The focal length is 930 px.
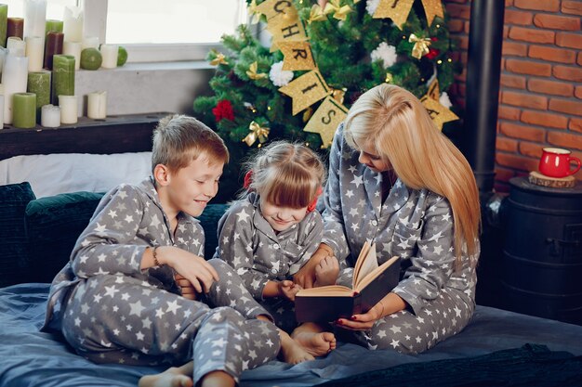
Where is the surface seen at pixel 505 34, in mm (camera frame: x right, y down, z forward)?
(961, -713, 4176)

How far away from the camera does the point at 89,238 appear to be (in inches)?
101

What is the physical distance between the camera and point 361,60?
160 inches

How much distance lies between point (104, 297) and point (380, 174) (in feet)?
3.48

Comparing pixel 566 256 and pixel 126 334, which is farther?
pixel 566 256

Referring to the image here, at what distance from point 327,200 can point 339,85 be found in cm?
84

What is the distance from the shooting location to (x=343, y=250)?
3096 mm

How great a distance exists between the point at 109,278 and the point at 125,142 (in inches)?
61.6

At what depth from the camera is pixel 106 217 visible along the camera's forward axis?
2.59 m

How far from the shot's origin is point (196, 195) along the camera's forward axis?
2.67 metres

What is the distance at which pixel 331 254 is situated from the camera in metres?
2.97

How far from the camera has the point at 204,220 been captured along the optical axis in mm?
3402

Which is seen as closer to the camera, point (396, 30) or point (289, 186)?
point (289, 186)

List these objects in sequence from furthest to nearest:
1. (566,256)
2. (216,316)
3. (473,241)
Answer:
1. (566,256)
2. (473,241)
3. (216,316)

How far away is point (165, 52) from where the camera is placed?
444 cm

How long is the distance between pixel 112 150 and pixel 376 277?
178cm

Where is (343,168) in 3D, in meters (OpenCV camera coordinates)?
(0.18, -0.09, 3.16)

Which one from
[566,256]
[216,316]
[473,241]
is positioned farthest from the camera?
[566,256]

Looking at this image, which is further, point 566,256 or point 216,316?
point 566,256

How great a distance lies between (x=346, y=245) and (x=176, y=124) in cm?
75

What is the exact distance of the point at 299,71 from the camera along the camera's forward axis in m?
4.03

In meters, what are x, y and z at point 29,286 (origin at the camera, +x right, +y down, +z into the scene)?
(-0.86, 0.31, 3.08)

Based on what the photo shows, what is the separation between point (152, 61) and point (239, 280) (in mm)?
1988
